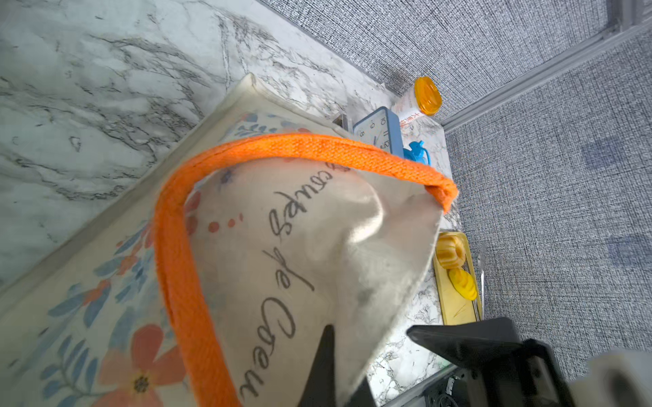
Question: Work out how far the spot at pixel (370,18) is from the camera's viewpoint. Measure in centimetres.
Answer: about 51.4 cm

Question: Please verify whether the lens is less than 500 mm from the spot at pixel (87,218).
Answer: yes

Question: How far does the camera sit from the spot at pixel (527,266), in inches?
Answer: about 26.5 in

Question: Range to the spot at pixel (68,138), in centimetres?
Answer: about 23.6 cm

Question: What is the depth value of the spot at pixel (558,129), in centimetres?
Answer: about 64.9 cm

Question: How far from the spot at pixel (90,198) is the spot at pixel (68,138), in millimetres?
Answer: about 62 mm

